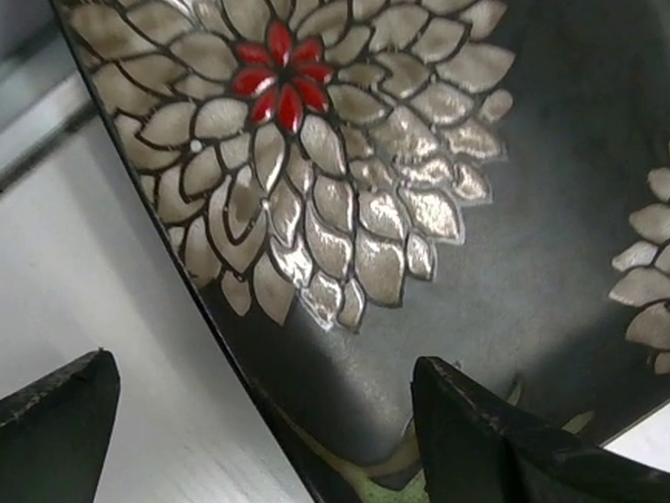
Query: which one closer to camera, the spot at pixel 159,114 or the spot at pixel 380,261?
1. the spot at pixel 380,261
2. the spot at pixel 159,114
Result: 2
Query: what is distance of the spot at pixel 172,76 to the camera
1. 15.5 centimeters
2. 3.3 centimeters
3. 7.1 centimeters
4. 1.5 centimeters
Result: 1
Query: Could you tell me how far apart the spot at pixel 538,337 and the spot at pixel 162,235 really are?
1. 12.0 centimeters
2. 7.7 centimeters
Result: 1
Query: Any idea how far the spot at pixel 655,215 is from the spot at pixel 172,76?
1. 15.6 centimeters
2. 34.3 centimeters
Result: 1
